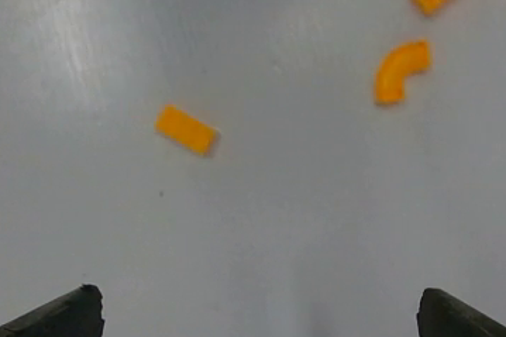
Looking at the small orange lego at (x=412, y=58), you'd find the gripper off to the left in this shot.
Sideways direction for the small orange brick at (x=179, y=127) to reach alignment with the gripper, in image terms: right.
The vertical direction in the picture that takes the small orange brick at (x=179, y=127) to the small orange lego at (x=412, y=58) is up.
